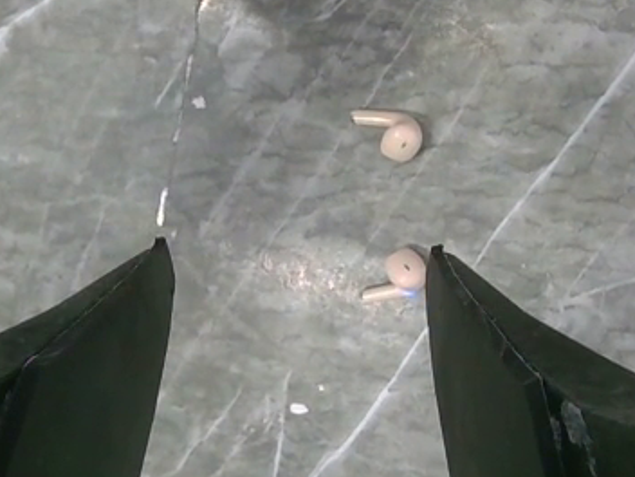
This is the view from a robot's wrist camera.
[request] What direction, left or right, puts the gripper in line with the white earbud at (403,141)? Format: JSON
[reply] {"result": "right"}
[request] After going 300 mm forward, am I still short of the white earbud at (403,141)? Format: JSON
[reply] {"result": false}
